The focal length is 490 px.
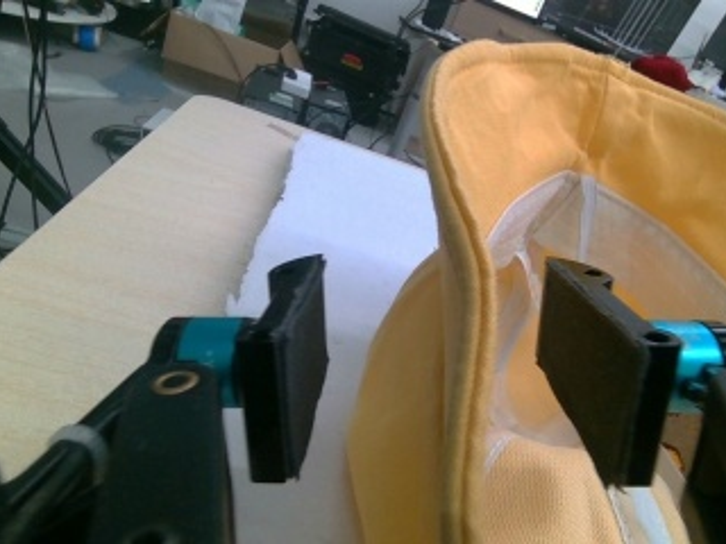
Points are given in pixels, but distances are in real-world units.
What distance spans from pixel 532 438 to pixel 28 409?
0.171 m

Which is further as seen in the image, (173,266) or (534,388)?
(173,266)

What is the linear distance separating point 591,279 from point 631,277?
0.373 ft

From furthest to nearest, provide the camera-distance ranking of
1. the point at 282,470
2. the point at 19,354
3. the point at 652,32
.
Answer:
the point at 652,32 > the point at 19,354 > the point at 282,470

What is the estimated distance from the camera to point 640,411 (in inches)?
2.76

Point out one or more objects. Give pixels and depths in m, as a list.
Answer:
- hat (702,191): 0.177 m

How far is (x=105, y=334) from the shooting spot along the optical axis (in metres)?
0.187

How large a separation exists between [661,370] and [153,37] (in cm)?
299.3

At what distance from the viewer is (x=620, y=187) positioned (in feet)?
0.601

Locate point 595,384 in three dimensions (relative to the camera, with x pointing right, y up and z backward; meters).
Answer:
(0.039, -0.019, -0.081)

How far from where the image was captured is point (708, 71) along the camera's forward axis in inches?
107.88

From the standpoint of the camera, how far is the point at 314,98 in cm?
164.1

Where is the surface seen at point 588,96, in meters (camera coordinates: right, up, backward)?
(0.081, 0.063, -0.173)

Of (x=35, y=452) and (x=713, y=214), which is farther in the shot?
(x=713, y=214)

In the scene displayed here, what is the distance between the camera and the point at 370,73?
2614 millimetres

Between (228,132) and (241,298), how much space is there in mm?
217

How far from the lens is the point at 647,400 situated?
69mm

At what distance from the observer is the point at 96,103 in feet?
6.031
